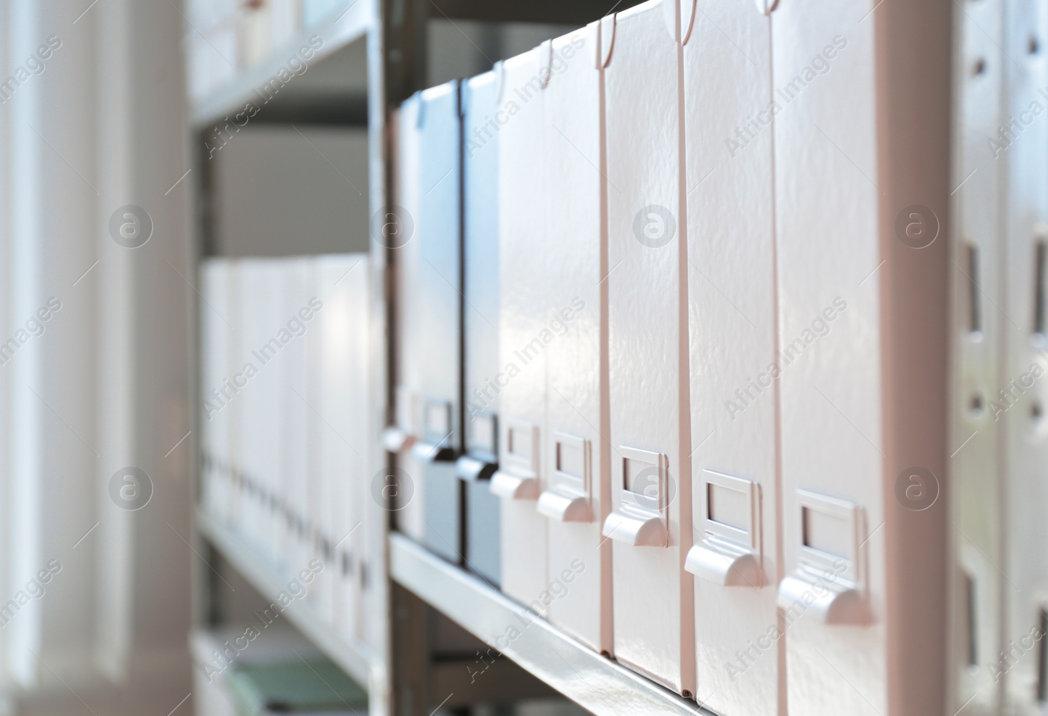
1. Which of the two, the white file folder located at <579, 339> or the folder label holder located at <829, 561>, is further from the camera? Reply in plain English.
The more distant is the white file folder.
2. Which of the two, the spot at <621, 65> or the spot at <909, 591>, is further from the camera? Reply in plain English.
The more distant is the spot at <621, 65>.
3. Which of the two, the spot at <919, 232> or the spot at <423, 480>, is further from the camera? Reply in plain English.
The more distant is the spot at <423, 480>.
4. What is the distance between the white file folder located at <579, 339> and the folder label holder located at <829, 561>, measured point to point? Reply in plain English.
roughly 0.236 metres
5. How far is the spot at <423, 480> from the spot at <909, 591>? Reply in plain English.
approx 0.507 metres
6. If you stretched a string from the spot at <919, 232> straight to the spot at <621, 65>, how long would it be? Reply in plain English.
About 0.220 metres, straight-line.
